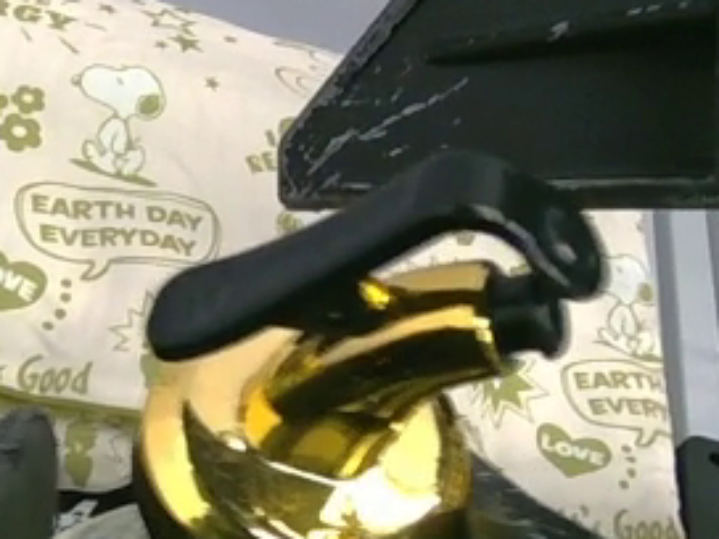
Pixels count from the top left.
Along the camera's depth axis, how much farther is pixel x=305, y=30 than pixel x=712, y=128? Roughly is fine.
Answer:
17in.
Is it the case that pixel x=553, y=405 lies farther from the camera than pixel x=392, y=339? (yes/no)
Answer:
Yes.
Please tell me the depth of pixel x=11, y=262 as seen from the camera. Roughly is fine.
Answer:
14in.
